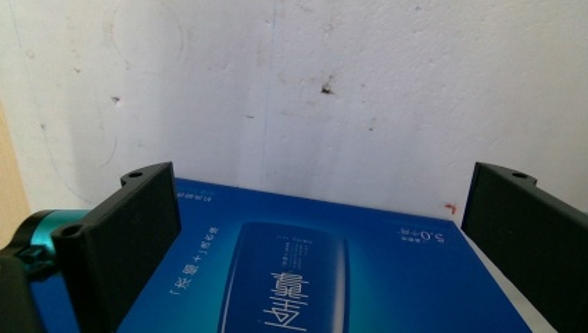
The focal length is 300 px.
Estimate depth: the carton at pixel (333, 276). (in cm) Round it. 16 centimeters.
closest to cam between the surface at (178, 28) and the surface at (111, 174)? The surface at (178, 28).
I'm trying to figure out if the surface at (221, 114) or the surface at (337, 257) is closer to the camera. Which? The surface at (337, 257).
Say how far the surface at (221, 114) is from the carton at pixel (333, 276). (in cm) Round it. 14 centimeters.
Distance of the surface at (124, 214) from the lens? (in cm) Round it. 7 centimeters.
